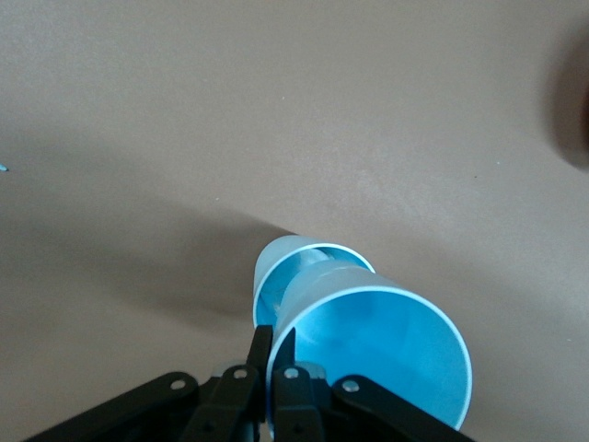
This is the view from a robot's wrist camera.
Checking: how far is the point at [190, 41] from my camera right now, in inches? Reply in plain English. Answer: The point at [190, 41] has a depth from the camera of 9.4 in.
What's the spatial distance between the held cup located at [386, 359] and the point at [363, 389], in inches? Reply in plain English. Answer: Going straight from the held cup located at [386, 359] to the point at [363, 389] covers 3.1 in.
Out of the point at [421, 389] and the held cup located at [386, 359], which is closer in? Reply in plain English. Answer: In this photo, of the point at [421, 389] and the held cup located at [386, 359], the one closer to the camera is the point at [421, 389].
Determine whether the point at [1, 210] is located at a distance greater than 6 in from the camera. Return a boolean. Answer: true
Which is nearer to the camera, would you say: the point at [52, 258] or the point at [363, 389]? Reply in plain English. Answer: Between the point at [52, 258] and the point at [363, 389], the one more in the foreground is the point at [363, 389].
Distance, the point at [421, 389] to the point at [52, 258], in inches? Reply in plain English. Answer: The 3D distance between the point at [421, 389] and the point at [52, 258] comes to 9.5 in.
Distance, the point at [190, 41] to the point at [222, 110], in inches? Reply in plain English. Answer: The 3D distance between the point at [190, 41] and the point at [222, 110] comes to 1.9 in.
